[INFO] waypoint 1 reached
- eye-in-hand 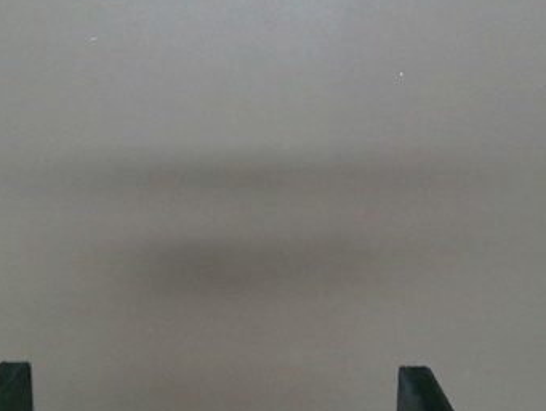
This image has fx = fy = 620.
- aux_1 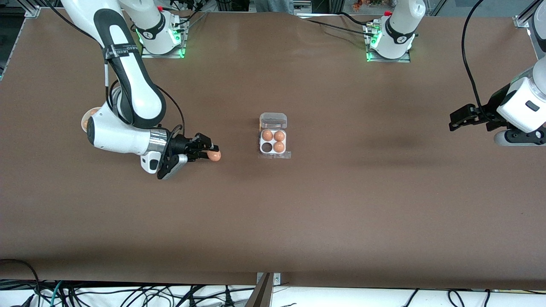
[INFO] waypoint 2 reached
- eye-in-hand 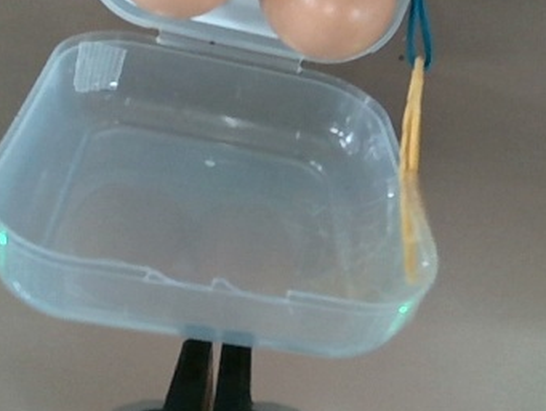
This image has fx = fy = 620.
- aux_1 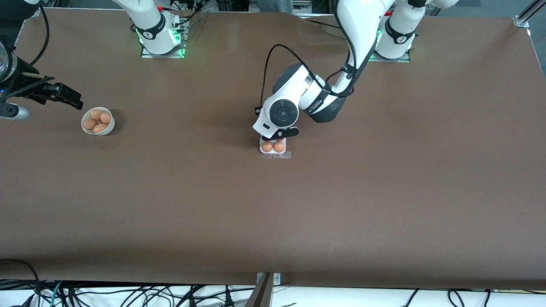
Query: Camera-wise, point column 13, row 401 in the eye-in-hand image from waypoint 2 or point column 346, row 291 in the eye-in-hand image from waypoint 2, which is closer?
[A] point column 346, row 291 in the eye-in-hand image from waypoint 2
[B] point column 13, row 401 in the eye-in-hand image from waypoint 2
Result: A
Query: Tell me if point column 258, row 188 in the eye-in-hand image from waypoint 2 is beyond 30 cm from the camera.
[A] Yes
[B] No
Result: B
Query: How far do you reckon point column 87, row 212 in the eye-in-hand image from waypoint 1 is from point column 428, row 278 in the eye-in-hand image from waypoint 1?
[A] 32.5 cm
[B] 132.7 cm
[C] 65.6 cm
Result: A
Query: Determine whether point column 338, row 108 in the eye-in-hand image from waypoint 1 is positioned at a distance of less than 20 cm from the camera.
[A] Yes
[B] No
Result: B
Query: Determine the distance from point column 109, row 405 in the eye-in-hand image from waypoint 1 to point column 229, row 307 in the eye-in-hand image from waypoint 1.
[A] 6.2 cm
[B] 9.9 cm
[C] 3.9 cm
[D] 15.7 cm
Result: D
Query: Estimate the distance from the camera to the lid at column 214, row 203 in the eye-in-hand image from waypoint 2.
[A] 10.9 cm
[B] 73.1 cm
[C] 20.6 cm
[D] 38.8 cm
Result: C
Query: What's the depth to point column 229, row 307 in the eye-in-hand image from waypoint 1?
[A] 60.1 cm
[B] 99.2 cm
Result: A
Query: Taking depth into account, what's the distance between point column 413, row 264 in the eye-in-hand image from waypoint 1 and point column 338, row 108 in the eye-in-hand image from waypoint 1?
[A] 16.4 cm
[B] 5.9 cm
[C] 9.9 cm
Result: A
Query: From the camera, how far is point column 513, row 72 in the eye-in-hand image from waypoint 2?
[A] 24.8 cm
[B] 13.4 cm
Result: A
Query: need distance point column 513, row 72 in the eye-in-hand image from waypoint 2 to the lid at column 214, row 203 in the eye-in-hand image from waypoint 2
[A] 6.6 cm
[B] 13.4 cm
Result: B
